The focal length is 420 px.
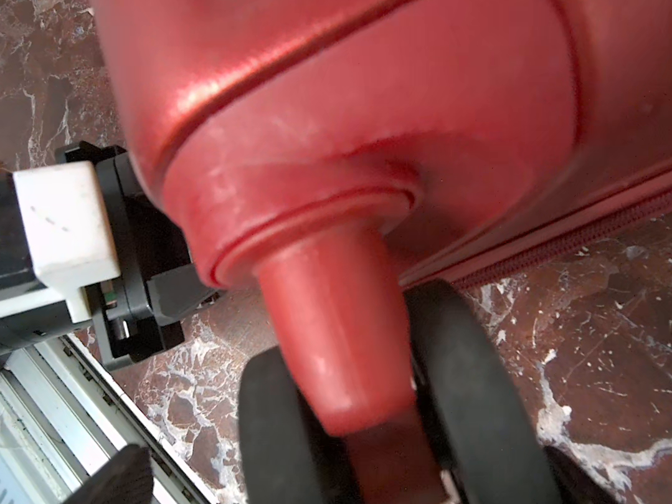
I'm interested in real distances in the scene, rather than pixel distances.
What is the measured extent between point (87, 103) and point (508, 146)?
44.1 cm

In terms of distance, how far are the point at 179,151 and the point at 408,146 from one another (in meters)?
0.04

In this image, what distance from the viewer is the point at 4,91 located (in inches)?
17.11

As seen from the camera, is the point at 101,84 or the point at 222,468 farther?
the point at 101,84

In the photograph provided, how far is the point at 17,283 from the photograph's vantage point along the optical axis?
11.8 centimetres

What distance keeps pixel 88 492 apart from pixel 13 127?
47.5cm

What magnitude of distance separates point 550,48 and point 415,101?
2.1cm

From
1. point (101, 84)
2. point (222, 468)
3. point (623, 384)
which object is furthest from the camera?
point (101, 84)

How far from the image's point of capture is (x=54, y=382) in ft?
1.20

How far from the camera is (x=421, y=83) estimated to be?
60 mm

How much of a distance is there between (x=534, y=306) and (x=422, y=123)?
237 millimetres

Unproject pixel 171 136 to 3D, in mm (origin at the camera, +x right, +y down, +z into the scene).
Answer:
(-25, -17, 63)

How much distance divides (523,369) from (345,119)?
24.7cm

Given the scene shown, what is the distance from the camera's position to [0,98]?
1.426 ft

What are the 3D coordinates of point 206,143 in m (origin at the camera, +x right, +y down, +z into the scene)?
(-0.020, -0.016, 0.063)

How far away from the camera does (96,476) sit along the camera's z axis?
8.5cm

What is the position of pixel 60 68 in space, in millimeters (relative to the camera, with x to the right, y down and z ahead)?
(-278, -174, 414)

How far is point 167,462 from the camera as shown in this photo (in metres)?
0.34

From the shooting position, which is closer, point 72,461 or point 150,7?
point 150,7

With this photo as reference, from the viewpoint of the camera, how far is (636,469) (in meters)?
0.24

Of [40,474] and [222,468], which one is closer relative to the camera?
[222,468]

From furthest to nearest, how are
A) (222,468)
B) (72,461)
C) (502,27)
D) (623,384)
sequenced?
(72,461)
(222,468)
(623,384)
(502,27)

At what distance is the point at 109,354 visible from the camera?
0.622 feet
